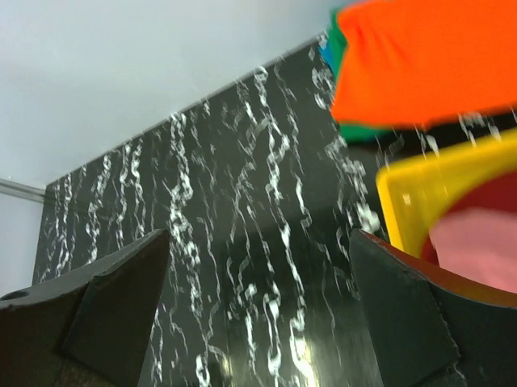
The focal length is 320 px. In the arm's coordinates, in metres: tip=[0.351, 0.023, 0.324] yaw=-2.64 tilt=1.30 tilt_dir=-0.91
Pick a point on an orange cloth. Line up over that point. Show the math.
Orange cloth: at (426, 60)
Spot straight below the gripper: (382, 292)
Error right in the image ~ 0.107 m
Error up in the image ~ 0.271 m
Image right, in the arm's axes = (cos(yaw), sin(yaw)) = (cos(-2.64), sin(-2.64)) = (-0.877, -0.481)
Image up, in the arm's axes = (-sin(yaw), cos(yaw)) = (0.481, -0.877)
Move = error right * image right + error up * image up = 0.107 * (-0.877, -0.481) + 0.271 * (0.481, -0.877) = (0.037, -0.289) m
Goal = tip + move = (0.351, 0.023) + (0.037, -0.289) = (0.388, -0.266) m
Length of the move = sqrt(0.037**2 + (-0.289)**2) = 0.291 m
Lined up to begin with (within 0.02 m)? 0.291 >= 0.02, so no
